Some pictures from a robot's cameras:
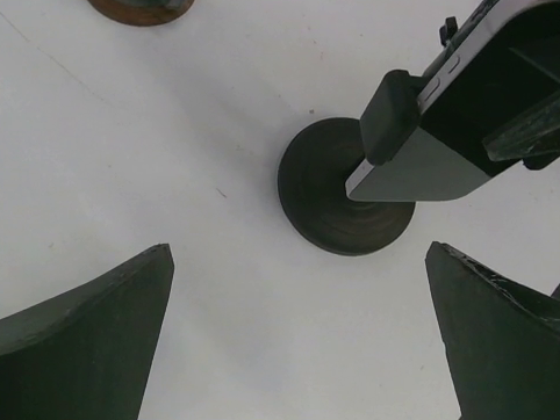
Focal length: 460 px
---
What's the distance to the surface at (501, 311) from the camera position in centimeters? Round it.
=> 9 centimetres
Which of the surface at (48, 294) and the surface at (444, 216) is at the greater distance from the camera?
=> the surface at (444, 216)
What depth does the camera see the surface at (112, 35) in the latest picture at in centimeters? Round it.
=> 36 centimetres
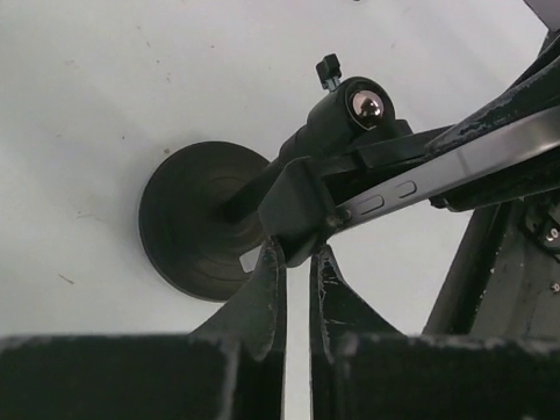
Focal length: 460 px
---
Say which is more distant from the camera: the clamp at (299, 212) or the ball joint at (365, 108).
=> the ball joint
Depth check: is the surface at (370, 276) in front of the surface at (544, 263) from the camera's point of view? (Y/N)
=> Y
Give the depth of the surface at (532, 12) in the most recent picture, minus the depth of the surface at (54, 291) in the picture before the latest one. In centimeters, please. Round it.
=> 30 centimetres
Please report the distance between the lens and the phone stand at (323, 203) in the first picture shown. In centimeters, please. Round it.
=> 34 centimetres
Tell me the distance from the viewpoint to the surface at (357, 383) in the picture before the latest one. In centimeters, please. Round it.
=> 32 centimetres
